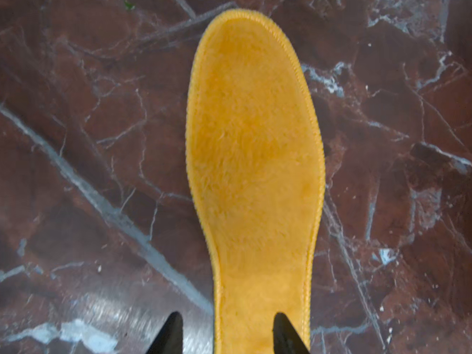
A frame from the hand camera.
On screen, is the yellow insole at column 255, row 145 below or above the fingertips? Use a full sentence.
The yellow insole at column 255, row 145 appears above the fingertips in the photo.

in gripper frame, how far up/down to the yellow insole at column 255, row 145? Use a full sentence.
For the arm to point straight at the yellow insole at column 255, row 145, its up/down shift in the tool frame is 0.049 metres up.

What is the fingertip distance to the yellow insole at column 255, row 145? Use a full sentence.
Measured from the fingertips, the yellow insole at column 255, row 145 is 0.084 metres away.

